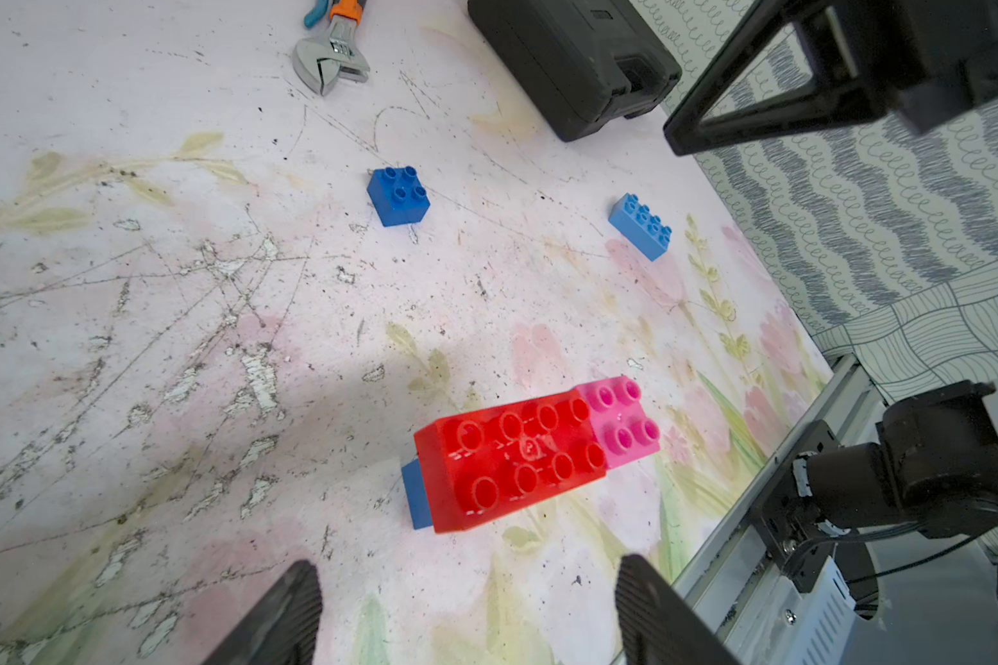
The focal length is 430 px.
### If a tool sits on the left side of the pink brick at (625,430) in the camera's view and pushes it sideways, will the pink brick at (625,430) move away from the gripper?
Yes

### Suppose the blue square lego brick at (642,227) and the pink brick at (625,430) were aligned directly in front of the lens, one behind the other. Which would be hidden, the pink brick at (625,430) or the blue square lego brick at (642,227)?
The blue square lego brick

